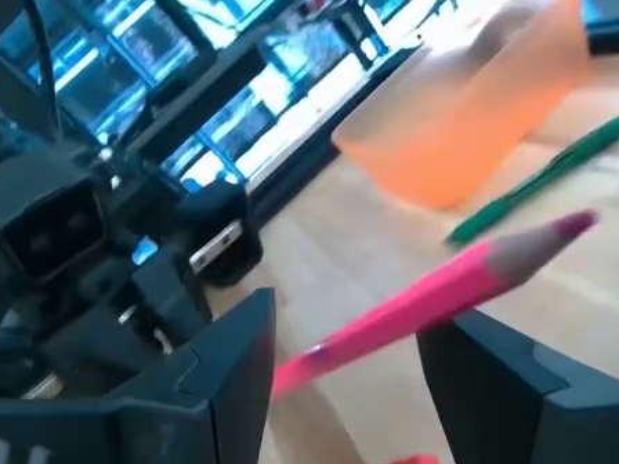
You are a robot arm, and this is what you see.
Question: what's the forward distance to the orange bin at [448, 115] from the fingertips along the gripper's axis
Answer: 8.6 inches

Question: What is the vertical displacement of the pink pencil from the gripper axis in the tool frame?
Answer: up by 1.1 inches

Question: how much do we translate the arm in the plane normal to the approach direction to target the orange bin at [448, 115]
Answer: right by 3.3 inches and up by 0.9 inches

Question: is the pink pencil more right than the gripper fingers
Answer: yes

